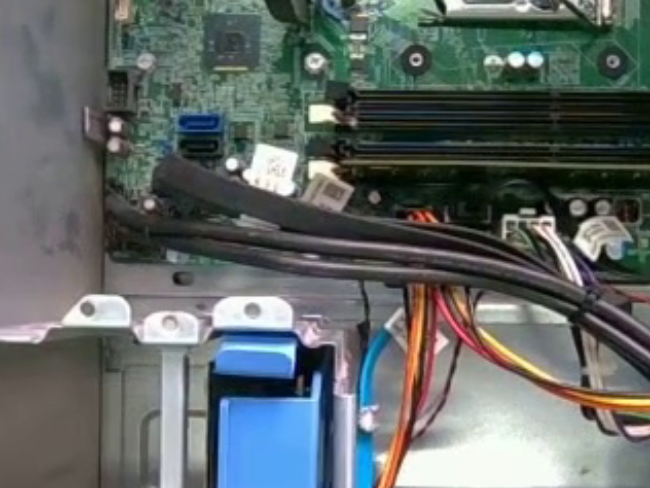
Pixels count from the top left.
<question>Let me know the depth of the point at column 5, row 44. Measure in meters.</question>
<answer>0.237 m or so.</answer>
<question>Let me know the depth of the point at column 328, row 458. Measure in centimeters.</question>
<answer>Somewhere near 18.3 cm.</answer>
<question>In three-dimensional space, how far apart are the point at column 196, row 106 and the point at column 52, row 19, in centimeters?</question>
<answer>My estimate is 6.5 cm.</answer>
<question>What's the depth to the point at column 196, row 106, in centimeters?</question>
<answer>It's 32.0 cm away.</answer>
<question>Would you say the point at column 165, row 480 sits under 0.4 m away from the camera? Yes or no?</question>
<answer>yes</answer>
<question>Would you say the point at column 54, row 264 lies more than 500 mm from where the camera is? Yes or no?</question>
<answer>no</answer>
